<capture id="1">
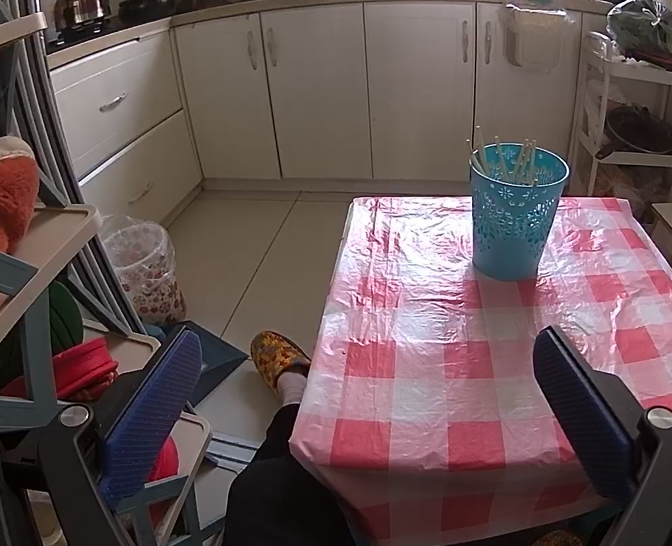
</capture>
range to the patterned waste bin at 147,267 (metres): 0.97
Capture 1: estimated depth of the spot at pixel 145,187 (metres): 1.33
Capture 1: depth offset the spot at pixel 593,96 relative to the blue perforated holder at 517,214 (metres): 0.57
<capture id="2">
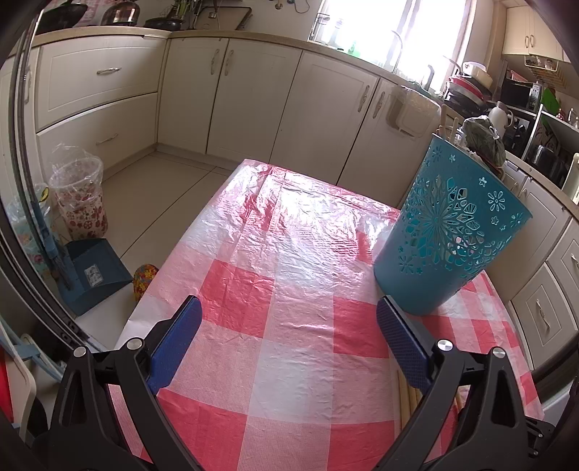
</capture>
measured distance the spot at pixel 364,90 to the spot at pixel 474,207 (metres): 0.96
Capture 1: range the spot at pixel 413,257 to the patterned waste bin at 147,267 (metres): 0.70
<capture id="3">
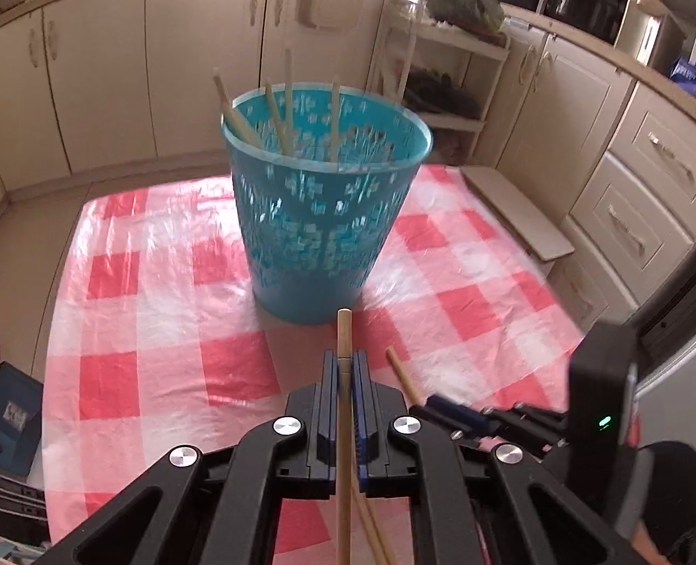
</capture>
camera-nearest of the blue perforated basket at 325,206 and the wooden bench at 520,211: blue perforated basket
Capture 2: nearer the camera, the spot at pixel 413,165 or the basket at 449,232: basket at 449,232
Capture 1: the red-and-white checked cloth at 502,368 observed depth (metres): 0.43
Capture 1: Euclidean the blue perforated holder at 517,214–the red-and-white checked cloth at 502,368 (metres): 0.19
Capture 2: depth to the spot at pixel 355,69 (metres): 0.76
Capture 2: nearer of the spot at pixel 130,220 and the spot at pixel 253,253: spot at pixel 253,253
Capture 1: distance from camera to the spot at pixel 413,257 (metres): 0.60
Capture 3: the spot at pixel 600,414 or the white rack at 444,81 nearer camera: spot at pixel 600,414
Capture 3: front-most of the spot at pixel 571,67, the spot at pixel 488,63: spot at pixel 571,67
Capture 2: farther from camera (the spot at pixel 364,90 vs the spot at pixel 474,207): spot at pixel 364,90
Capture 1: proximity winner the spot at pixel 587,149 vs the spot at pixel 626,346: spot at pixel 626,346
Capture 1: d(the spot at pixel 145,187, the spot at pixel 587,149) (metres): 1.50
